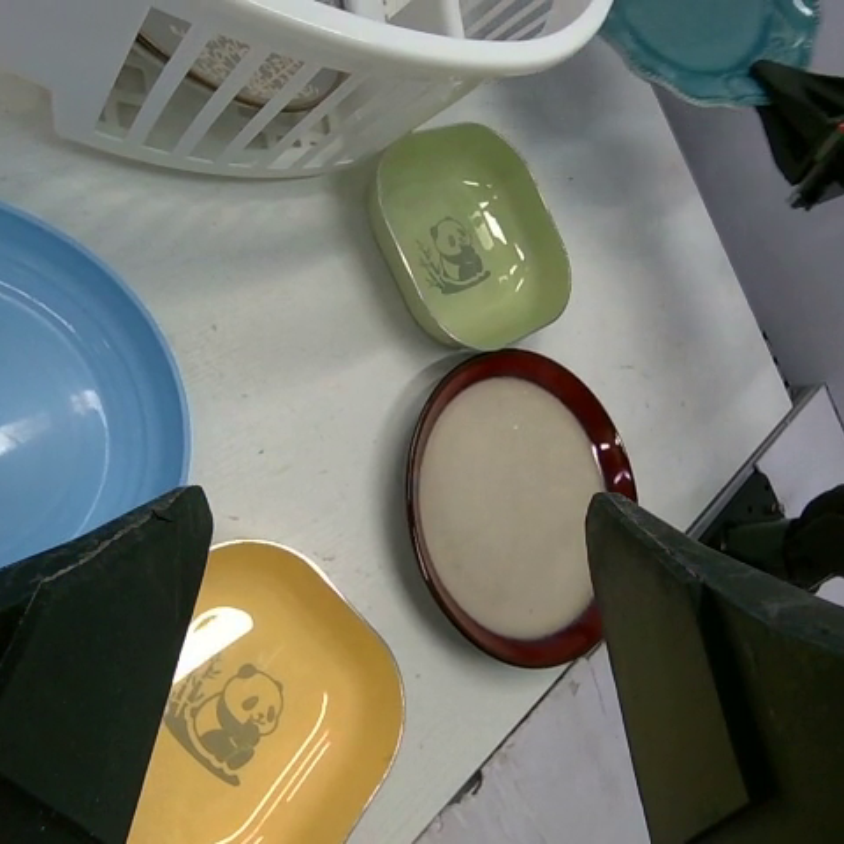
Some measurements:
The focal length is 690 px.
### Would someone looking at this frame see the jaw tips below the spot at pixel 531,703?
No

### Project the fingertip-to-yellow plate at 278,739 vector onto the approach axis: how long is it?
1.2 cm

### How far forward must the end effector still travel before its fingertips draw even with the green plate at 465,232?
32.6 cm

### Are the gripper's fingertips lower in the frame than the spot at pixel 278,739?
No

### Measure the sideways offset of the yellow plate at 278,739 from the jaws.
Left by 6.3 cm

